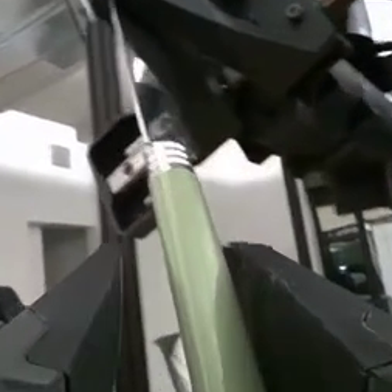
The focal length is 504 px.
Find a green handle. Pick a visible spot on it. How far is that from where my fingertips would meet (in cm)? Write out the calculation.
Where the fingertips would meet: at (193, 268), depth ≈ 10.9 cm
Green handle: at (194, 295), depth ≈ 10.1 cm
Ahead = object depth - fingertip depth = 10.1 - 10.9 = -0.8 cm
Right of the fingertips ≈ 0.0 cm
Down from the fingertips ≈ 0.4 cm
Total distance = sqrt(ahead^2 + right^2 + down^2) = sqrt((-0.8)^2 + 0.0^2 + 0.4^2) = 0.9 cm
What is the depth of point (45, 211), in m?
4.525
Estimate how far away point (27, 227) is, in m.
4.360
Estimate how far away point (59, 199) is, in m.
4.669
